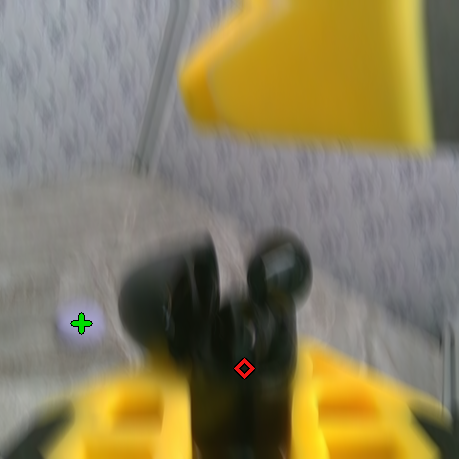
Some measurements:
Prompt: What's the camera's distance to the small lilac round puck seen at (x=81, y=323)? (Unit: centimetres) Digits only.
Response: 39.2

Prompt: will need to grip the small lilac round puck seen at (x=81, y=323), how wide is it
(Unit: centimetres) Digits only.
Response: 5.0

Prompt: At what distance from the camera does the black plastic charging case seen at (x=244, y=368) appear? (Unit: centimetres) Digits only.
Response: 6.7

